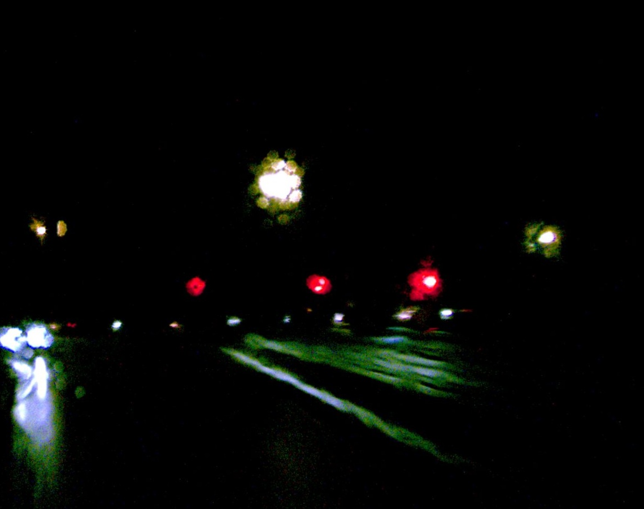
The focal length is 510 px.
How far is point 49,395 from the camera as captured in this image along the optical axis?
393 inches

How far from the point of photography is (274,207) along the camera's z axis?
54.9m

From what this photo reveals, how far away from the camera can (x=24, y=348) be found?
69.4ft

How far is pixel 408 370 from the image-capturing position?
21.9ft

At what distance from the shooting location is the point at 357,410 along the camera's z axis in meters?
7.66

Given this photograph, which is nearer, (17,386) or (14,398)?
(14,398)

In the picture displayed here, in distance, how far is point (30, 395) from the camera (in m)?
9.99

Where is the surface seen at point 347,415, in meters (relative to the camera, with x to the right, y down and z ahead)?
(0.40, 2.32, 7.71)

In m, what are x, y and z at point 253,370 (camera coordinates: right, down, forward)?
(-1.67, 3.03, 13.48)

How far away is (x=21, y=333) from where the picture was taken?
21471 millimetres

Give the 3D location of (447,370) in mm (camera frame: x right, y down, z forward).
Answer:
(1306, 1253, 6008)

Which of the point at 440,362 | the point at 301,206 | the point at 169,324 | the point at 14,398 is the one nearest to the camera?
the point at 440,362

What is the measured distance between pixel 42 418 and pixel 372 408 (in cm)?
542

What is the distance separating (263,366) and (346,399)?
17.8 ft

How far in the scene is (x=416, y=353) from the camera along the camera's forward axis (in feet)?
21.2

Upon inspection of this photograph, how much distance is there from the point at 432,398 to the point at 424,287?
36.3 m

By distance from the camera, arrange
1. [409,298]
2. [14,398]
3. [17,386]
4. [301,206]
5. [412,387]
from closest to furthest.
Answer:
[412,387] → [14,398] → [17,386] → [301,206] → [409,298]

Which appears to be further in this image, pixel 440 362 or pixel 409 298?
pixel 409 298

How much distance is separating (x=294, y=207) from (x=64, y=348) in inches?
608

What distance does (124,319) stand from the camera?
2639 inches

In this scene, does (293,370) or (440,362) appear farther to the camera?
(293,370)

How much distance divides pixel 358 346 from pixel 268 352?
6937 millimetres

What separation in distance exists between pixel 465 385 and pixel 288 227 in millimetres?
12582
